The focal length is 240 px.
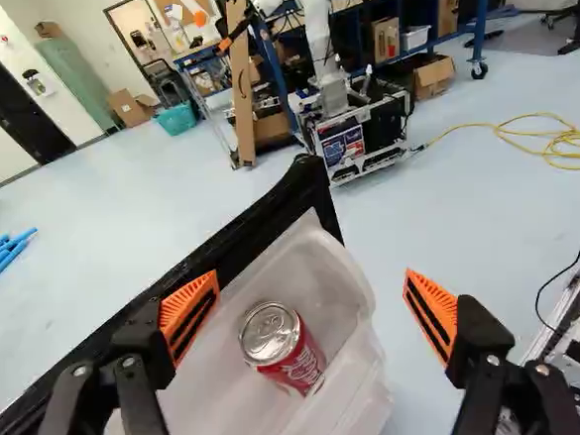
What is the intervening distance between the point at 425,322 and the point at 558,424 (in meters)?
0.072

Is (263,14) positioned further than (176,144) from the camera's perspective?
No

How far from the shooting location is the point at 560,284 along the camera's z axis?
0.739 m

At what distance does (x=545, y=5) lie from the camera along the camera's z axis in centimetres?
295.2

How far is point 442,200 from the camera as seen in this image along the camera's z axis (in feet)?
3.930

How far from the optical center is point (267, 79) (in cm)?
250.2

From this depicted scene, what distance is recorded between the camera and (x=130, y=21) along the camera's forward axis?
5386 millimetres

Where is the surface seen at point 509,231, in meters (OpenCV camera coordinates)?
(0.960, 0.060, 0.948)

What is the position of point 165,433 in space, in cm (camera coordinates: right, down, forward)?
(-4.3, 7.4, 8.1)

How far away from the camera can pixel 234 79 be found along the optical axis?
187.0 centimetres

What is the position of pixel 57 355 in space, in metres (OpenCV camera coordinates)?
(-1.199, 0.711, 1.252)

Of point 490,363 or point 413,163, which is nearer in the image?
point 490,363

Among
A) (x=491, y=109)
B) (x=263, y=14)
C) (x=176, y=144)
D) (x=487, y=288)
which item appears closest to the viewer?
(x=487, y=288)

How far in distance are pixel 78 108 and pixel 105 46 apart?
61.07 inches

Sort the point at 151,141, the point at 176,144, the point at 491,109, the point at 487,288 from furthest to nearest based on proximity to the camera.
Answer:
the point at 151,141
the point at 176,144
the point at 491,109
the point at 487,288

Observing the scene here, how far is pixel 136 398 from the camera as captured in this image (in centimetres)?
9.2

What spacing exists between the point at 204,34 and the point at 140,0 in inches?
110.02

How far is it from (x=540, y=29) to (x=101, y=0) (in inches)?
297.34

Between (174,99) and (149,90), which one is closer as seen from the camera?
(174,99)

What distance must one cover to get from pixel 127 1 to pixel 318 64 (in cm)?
646.6

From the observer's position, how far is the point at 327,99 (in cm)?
138.4

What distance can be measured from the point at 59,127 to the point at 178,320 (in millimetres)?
7130

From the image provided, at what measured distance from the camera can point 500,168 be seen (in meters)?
1.220
